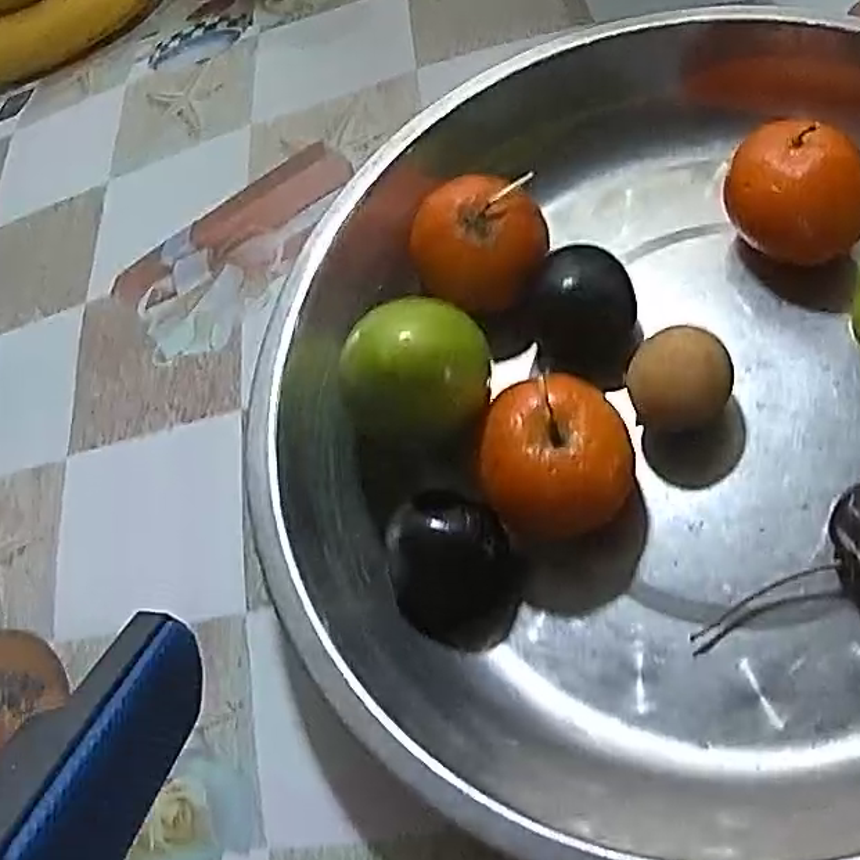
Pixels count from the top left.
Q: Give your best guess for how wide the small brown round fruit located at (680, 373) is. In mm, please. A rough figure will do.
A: 25 millimetres
